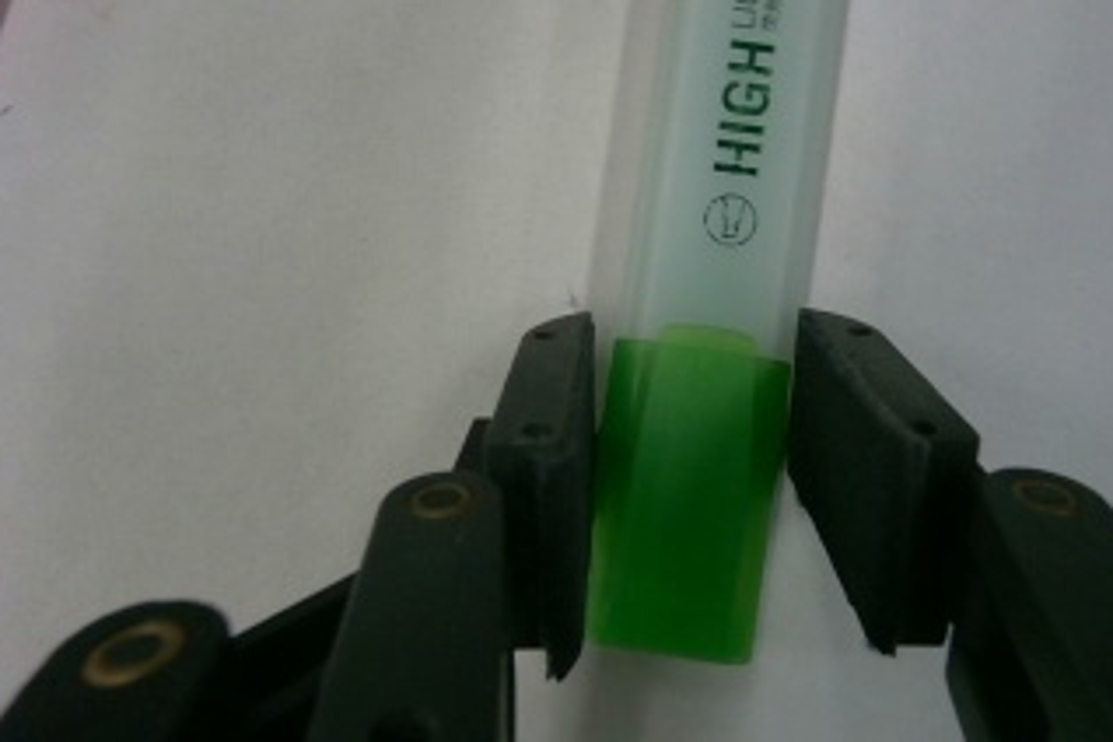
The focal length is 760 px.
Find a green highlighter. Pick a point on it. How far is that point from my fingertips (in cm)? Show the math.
Where the fingertips would meet: at (698, 372), depth ≈ 11.4 cm
Green highlighter: at (691, 435), depth ≈ 8.6 cm
Ahead = object depth - fingertip depth = 8.6 - 11.4 = -2.8 cm
Right of the fingertips ≈ -0.3 cm
Down from the fingertips ≈ 0.5 cm
Total distance = √(ahead² + right² + down²) = √((-2.8)² + (-0.3)² + 0.5²) = 2.9 cm
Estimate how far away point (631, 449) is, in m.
0.086
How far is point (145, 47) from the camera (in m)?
0.119
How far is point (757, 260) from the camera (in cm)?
9.0
